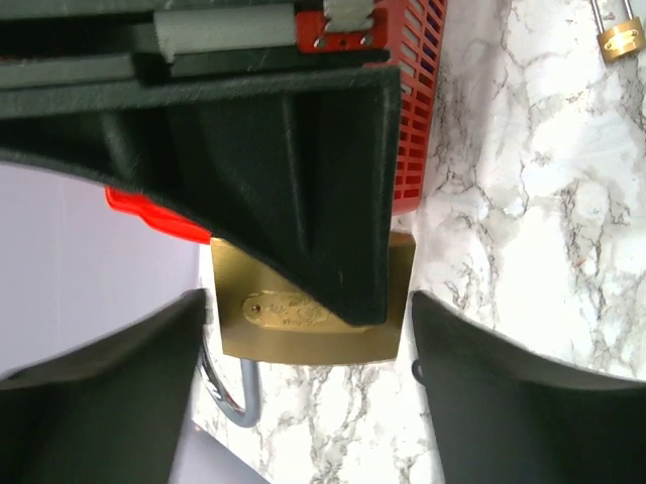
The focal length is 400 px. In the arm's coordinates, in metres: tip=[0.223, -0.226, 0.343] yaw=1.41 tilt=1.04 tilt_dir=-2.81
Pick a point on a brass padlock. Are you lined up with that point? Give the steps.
Brass padlock: pixel (273, 323)
Where the gripper would land if it went straight down: (308, 296)
Gap right in the picture ≈ 0.000 m
Gap up in the picture ≈ -0.007 m
Picture right, in the arm's axes = (cos(yaw), sin(yaw)) = (cos(1.41), sin(1.41)) = (0.160, 0.987)
Picture up, in the arm's axes = (-sin(yaw), cos(yaw)) = (-0.987, 0.160)
Move = gap right × picture right + gap up × picture up = 0.000 × (0.160, 0.987) + (-0.007) × (-0.987, 0.160) = (0.007, -0.001) m
Target = tip + move = (0.223, -0.226) + (0.007, -0.001) = (0.230, -0.227) m
Distance to move = √(0.007² + (-0.001)²) = 0.007 m
Lined up (within 0.02 m)? 0.007 < 0.02, so yes
